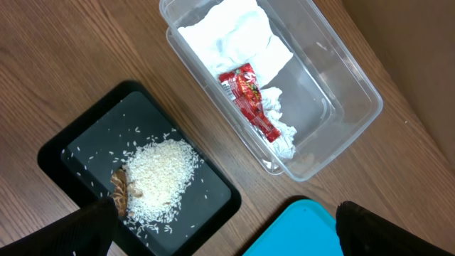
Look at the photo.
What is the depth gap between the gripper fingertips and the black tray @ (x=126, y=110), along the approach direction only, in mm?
about 285 millimeters
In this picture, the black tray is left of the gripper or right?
left
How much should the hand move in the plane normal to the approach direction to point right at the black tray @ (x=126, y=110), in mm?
169 millimeters left, 68 millimeters down
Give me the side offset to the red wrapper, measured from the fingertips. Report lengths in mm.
17 millimeters right
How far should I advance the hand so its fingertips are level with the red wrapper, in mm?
about 302 millimeters
